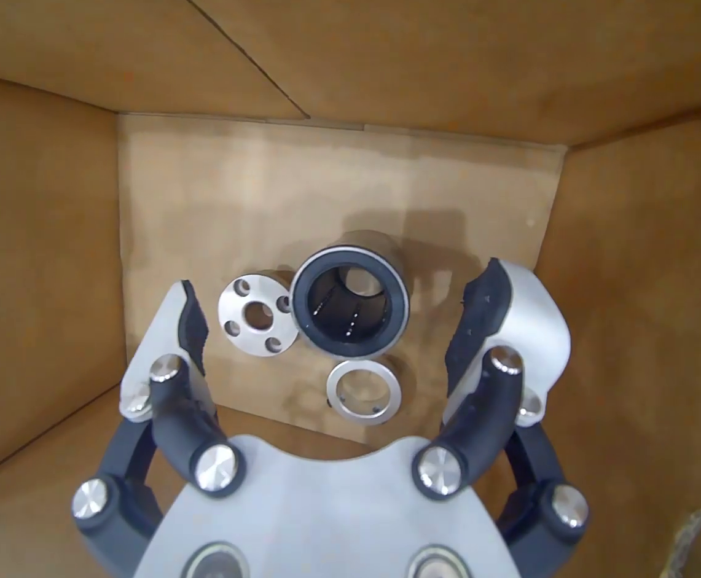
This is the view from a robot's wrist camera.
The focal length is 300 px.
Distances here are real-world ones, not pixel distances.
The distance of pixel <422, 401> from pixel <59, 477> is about 0.23 m.
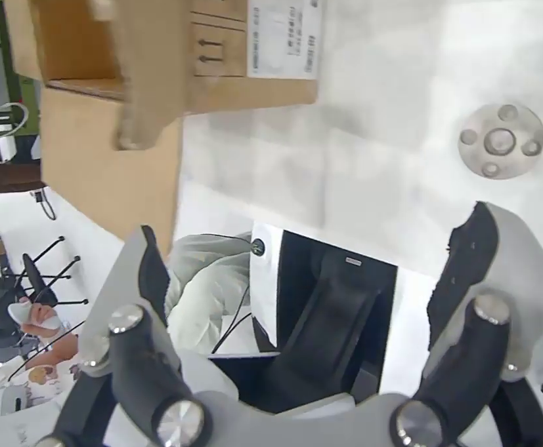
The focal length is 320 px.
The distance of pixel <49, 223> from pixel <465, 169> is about 4.13 m.
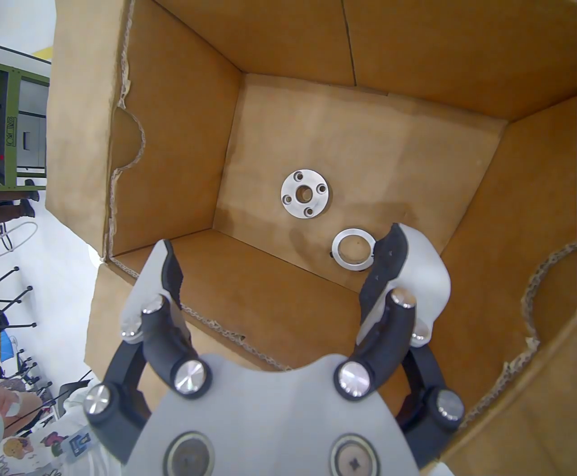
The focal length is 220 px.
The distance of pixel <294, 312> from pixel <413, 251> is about 0.14 m.
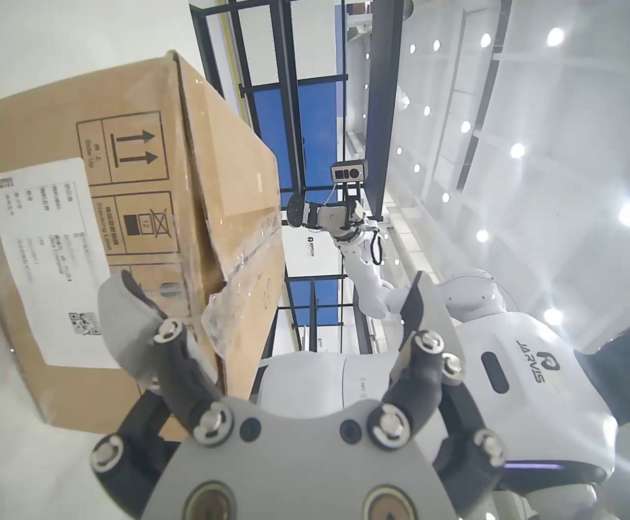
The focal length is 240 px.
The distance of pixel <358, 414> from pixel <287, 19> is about 1.19 m.
